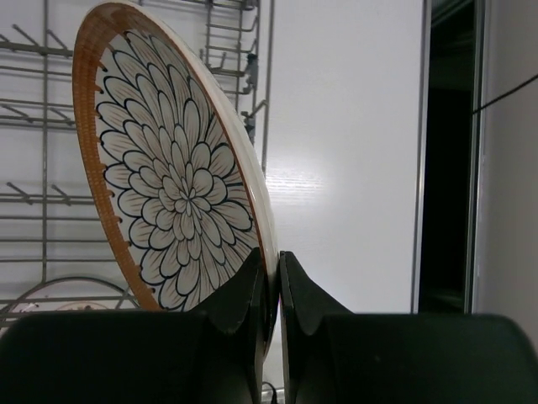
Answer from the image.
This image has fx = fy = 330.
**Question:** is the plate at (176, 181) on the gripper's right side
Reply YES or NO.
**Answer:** NO

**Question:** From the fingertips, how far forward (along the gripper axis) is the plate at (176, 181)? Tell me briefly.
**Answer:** About 0.067 m, forward only.

